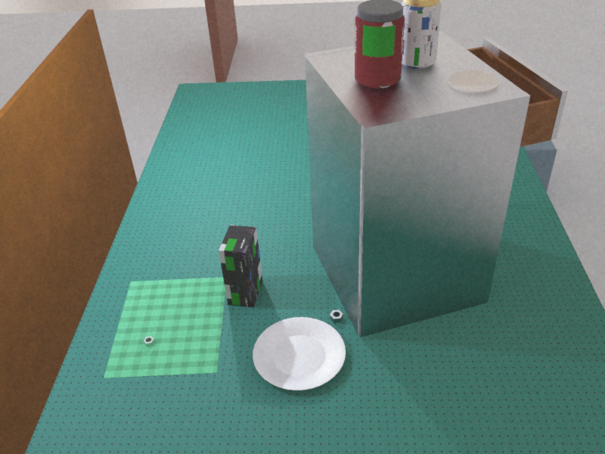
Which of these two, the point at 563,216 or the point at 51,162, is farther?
the point at 563,216

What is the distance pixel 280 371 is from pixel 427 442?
0.32 metres

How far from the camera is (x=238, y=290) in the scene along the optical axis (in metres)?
1.39

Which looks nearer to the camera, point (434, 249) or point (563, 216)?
point (434, 249)

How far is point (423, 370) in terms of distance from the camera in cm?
125.6

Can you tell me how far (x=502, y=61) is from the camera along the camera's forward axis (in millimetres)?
1281

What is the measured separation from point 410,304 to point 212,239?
1.886 ft

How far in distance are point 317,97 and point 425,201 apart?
1.003ft

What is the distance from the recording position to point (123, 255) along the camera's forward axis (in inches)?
62.37

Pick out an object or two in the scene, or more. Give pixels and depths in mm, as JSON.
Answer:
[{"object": "plate", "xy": [299, 353], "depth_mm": 1299}]

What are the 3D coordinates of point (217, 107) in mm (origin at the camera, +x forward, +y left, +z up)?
(2205, 307, 430)

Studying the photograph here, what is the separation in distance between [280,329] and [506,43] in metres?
3.88

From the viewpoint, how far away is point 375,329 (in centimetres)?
133.2

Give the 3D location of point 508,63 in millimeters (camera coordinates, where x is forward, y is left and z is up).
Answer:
(1268, -428, 340)

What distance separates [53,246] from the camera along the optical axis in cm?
186.6

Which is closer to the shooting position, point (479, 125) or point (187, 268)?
point (479, 125)

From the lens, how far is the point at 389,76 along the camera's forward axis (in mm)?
1106

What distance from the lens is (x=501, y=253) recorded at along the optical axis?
1.53m
